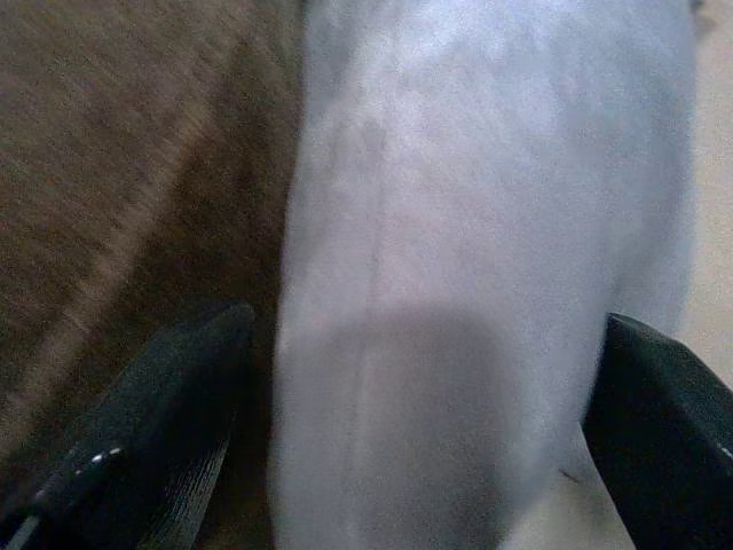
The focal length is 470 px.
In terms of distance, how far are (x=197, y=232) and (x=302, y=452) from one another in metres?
0.048

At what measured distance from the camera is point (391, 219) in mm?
74

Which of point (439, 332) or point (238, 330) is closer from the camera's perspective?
point (439, 332)

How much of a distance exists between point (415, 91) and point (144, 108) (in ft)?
0.175

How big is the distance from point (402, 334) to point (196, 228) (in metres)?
0.051

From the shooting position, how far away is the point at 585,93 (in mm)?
91

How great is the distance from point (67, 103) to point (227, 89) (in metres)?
0.030

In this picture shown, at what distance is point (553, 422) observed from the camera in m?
0.076

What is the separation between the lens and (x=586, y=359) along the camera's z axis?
0.260 feet

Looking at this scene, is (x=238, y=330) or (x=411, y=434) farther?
(x=238, y=330)

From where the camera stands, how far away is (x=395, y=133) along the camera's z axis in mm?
80

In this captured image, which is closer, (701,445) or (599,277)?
(701,445)

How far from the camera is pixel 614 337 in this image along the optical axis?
7.9cm

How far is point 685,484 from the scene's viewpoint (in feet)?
0.214

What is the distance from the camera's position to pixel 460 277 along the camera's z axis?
7.0cm

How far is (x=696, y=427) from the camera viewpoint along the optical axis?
6.4 centimetres

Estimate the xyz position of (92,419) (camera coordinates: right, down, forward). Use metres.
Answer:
(-0.038, 0.020, 0.064)

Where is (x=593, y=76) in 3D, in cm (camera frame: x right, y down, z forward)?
(4.5, -4.0, 9.4)

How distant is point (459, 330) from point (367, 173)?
3.1 centimetres

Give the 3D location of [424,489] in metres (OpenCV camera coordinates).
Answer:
(0.008, 0.031, 0.067)
